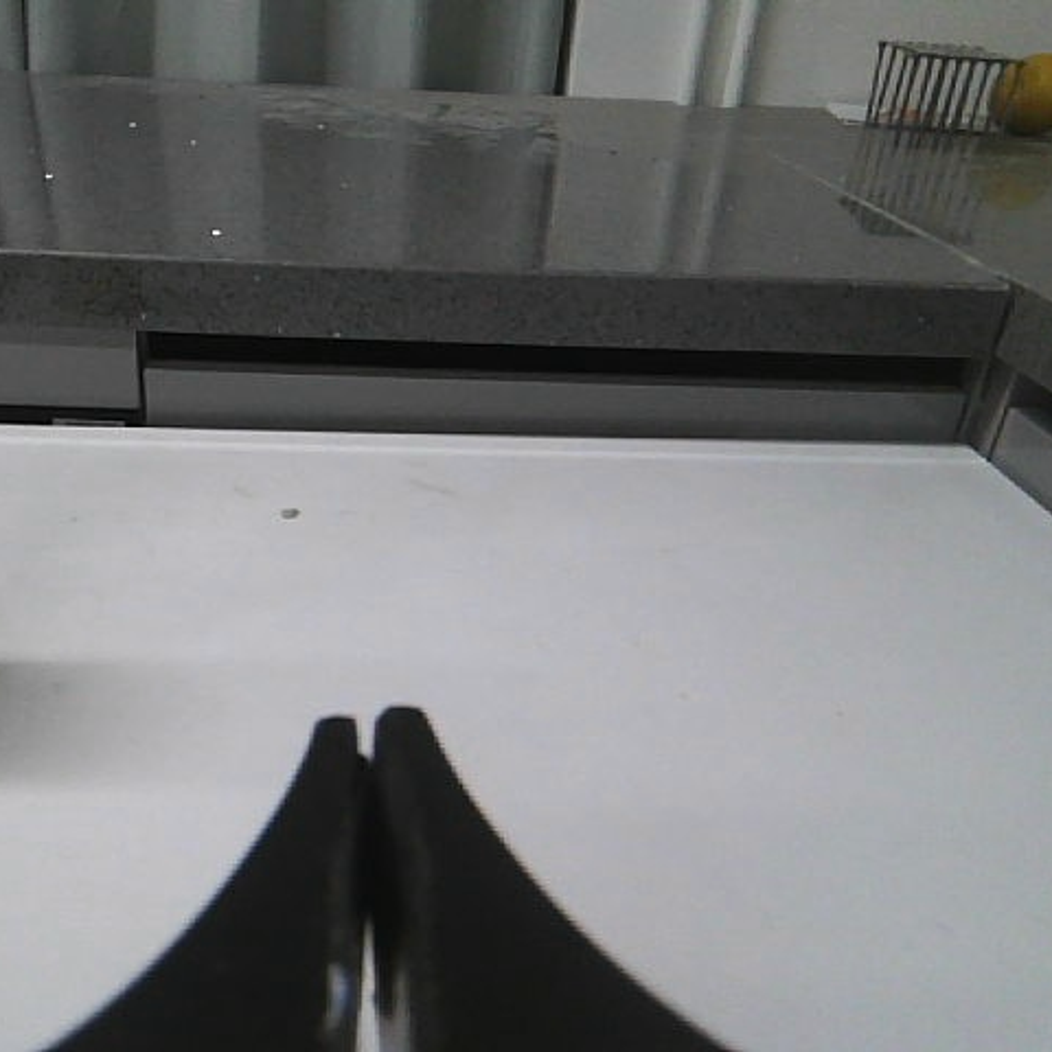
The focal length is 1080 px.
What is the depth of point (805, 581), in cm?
47.6
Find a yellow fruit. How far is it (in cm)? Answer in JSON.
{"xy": [1037, 93], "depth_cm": 96.1}
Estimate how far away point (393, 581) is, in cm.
46.3
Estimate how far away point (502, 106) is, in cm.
102.1
